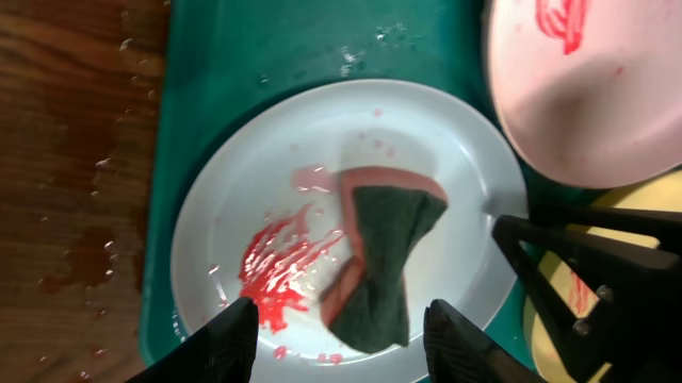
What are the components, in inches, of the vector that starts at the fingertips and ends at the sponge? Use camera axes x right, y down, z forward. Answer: [1.0, -1.2, 2.5]
